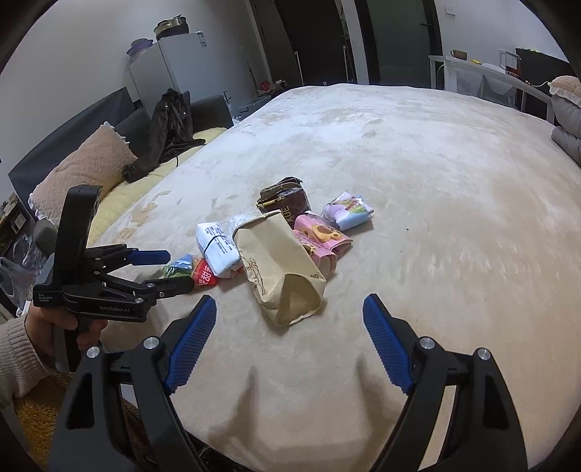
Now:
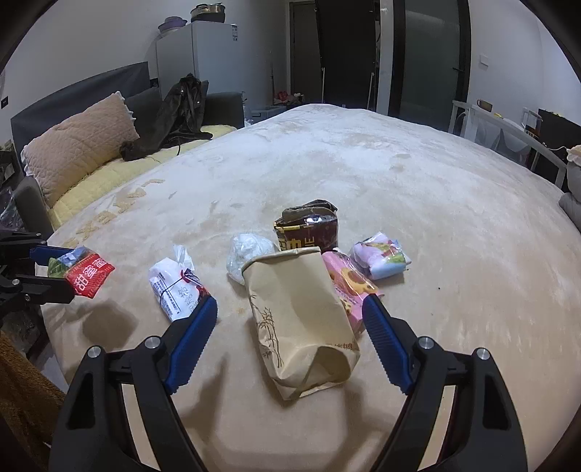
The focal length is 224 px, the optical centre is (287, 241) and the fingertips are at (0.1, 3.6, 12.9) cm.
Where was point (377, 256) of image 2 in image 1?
[341, 211]
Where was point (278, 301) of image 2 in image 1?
[259, 252]
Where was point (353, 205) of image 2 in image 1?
[328, 175]
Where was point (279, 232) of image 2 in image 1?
[260, 208]
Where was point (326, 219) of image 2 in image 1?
[293, 191]
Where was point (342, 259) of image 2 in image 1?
[313, 218]
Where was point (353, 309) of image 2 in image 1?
[317, 251]
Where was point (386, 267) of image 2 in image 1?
[349, 217]
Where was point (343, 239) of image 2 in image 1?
[318, 204]
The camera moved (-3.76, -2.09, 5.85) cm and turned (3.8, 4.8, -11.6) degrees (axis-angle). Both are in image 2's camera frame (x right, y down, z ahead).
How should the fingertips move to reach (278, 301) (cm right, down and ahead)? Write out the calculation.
Same point in image 1: (259, 252)
Lens distortion: small
With the camera's turn undone = (259, 252) rotated by (-3.8, -4.8, 11.6) degrees = (236, 259)
Parallax in x = 236 - 278 = -42 px
Pixels from centre = 236 - 287 = -51 px
Depth = (focal length * move right - pixels from centre * move ahead) / parallax = (224 * (-3.76) - (-51) * 5.85) / (-42) = (-842.24 - (-298.35)) / (-42) = -543.89 / (-42) = 12.9 cm
Right of the camera = (x - centre x) * depth / focal length = (278 - 287) * 12.9 / 224 = -0.5 cm
Down from the camera = (y - centre y) * depth / focal length = (301 - 241) * 12.9 / 224 = 3.5 cm
From the fingertips = (right, down, depth) - fingertips = (-0.5, 3.5, 12.9) - (0.1, 3.6, 12.9) = (-0.6, -0.1, 0.0) cm
Between the fingers? yes
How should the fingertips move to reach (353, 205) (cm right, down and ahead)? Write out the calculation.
Same point in image 1: (328, 175)
Lens distortion: small
With the camera's turn undone = (328, 175) rotated by (-3.8, -4.8, 11.6) degrees = (319, 199)
Parallax in x = 319 - 353 = -34 px
Pixels from centre = 319 - 287 = 32 px
Depth = (focal length * move right - pixels from centre * move ahead) / parallax = (224 * (-3.76) - 32 * 5.85) / (-34) = (-842.24 - 187.2) / (-34) = -1029.44 / (-34) = 30.3 cm
Right of the camera: about 9.3 cm
Down from the camera: about -5.0 cm
From the fingertips = (right, down, depth) - fingertips = (9.3, -5.0, 30.3) - (0.1, 3.6, 12.9) = (9.2, -8.6, 17.4) cm
Between the fingers? no
